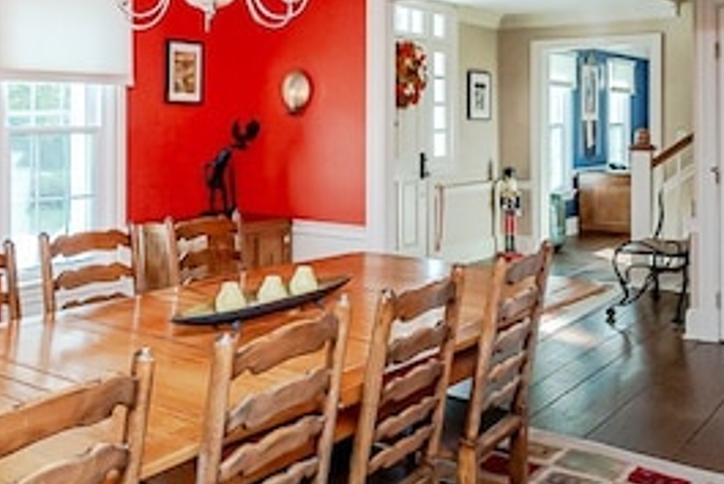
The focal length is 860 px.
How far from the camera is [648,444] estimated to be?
13.7ft

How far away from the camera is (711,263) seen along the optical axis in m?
6.15

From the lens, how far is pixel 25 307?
13.6ft

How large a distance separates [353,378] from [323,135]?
136 inches

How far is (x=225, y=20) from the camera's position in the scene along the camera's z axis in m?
5.59

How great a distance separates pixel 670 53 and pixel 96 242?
7.78m

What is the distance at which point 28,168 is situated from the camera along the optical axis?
170 inches

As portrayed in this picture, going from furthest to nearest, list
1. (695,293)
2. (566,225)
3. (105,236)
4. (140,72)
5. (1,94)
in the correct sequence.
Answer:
(566,225) > (695,293) > (140,72) > (1,94) > (105,236)

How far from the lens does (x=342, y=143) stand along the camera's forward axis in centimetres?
533

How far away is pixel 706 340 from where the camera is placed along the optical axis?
6.13m

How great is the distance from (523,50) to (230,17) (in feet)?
14.7

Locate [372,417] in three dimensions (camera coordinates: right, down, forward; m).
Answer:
(0.01, 0.37, 1.97)

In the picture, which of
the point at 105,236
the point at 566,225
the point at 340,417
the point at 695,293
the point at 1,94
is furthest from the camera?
the point at 566,225

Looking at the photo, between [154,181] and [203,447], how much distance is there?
3742 mm

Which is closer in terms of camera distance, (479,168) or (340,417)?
(340,417)

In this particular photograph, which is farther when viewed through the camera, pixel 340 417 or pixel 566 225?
pixel 566 225

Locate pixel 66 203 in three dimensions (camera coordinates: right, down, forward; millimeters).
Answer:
(-1621, -200, 4559)

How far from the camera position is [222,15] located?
221 inches

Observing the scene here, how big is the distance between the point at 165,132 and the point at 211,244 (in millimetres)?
1827

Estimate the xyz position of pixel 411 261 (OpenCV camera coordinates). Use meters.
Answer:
(0.18, 0.07, 3.80)

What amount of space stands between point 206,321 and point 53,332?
17.3 inches

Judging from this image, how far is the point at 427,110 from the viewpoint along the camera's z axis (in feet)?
25.1
